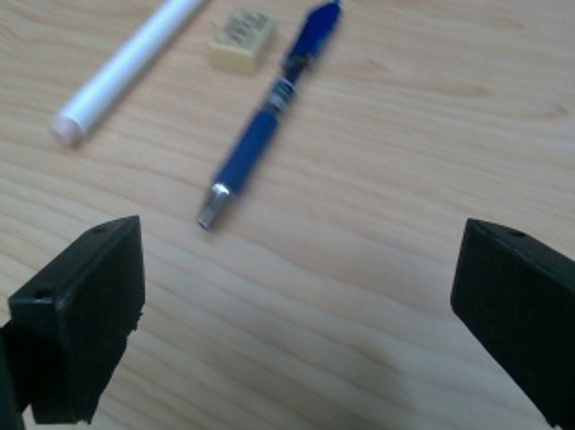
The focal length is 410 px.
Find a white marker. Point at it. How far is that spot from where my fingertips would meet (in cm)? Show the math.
Where the fingertips would meet: at (290, 246), depth ≈ 11.2 cm
White marker: at (90, 105), depth ≈ 16.7 cm
Ahead = object depth - fingertip depth = 16.7 - 11.2 = 5.5 cm
Right of the fingertips ≈ -7.8 cm
Down from the fingertips ≈ -5.5 cm
Total distance = √(ahead² + right² + down²) = √(5.5² + (-7.8)² + (-5.5)²) = 11.0 cm
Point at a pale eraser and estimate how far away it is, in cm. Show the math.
Pixel: (240, 41)
Edges: (218, 30), (264, 51)
Size in pixels = √((264 - 218)² + (51 - 30)²) = 51 px
True size ≈ 2.4 cm
Depth = focal length × true size / size in pixels = 410 × 2.4 / 51 = 19.3 cm
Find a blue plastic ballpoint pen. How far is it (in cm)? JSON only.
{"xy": [246, 155], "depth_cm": 15.3}
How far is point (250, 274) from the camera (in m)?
0.136
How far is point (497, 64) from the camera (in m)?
0.191
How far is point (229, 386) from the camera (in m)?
0.118
